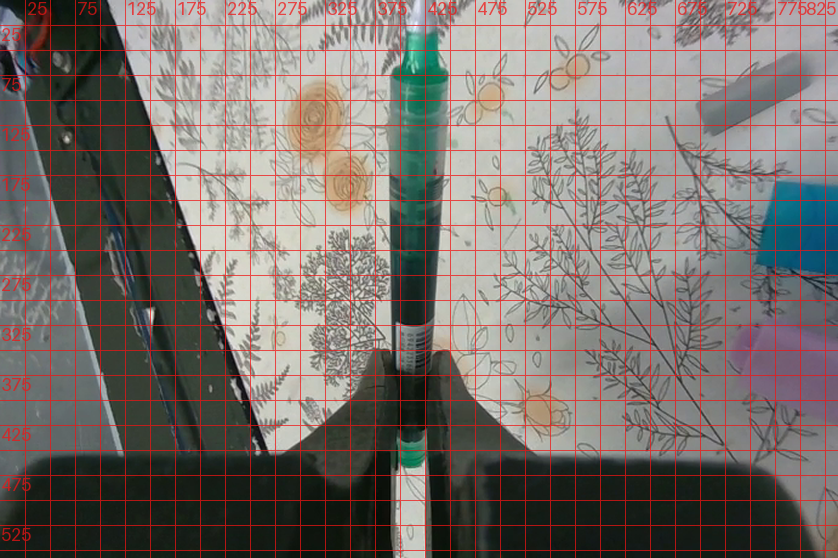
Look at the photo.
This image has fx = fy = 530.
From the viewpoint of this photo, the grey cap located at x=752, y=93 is 17.1 centimetres away.
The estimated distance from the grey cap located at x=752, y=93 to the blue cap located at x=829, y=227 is 5.0 centimetres.
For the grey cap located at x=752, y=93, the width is 1.3 centimetres.
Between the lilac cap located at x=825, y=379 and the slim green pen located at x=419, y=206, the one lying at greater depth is the lilac cap.
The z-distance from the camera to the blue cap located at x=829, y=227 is 15.4 centimetres.
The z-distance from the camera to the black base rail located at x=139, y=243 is 35.0 centimetres.
